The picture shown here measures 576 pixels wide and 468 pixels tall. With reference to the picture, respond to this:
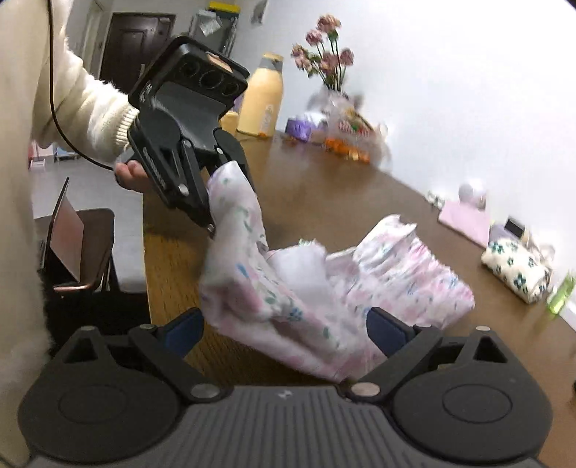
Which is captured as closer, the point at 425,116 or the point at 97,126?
the point at 97,126

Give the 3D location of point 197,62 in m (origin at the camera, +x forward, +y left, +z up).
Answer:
(0.185, 0.074, 0.142)

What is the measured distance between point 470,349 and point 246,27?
338.1 centimetres

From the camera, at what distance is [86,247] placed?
2.088 ft

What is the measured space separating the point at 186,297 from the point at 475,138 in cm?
84.0

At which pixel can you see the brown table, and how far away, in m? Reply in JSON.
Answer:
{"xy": [323, 193], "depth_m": 0.541}

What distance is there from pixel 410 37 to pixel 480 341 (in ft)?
3.74

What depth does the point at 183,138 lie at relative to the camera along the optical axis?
20.5cm

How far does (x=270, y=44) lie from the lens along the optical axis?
189.1cm

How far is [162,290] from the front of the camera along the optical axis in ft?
0.72

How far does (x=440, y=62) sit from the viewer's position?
0.69 metres

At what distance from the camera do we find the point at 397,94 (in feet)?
2.90

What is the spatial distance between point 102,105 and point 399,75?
99.3 centimetres

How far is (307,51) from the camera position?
1.04 metres

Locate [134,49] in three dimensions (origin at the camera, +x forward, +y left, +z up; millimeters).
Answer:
(3042, 2370, 2910)

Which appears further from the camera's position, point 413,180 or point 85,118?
point 413,180

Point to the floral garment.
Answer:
(379, 274)

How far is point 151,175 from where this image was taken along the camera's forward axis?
0.17 m

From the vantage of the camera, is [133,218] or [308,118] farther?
[133,218]
